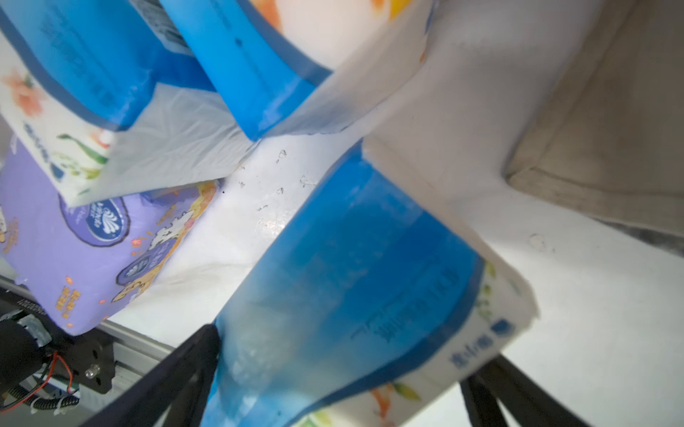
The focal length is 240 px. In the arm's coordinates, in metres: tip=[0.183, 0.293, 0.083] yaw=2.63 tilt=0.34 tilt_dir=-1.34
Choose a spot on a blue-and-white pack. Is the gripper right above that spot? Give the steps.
Blue-and-white pack: pixel (112, 105)
Going straight down, the gripper lands at: (335, 341)
Offset right in the picture: about -0.064 m
Offset up in the picture: about 0.081 m
Picture right, in the arm's axes = (cos(yaw), sin(yaw)) = (cos(2.63), sin(2.63)) = (-0.872, 0.490)
Picture up, in the arm's axes = (-sin(yaw), cos(yaw)) = (-0.490, -0.872)
Move = offset right * picture right + offset up * picture up = -0.064 * (-0.872, 0.490) + 0.081 * (-0.490, -0.872) = (0.016, -0.102) m
New position = tip + move = (0.183, 0.293) + (0.016, -0.102) = (0.199, 0.191) m
Length of the move = sqrt(0.016^2 + (-0.102)^2) = 0.103 m
Lined up (within 0.02 m)? 0.103 >= 0.02, so no
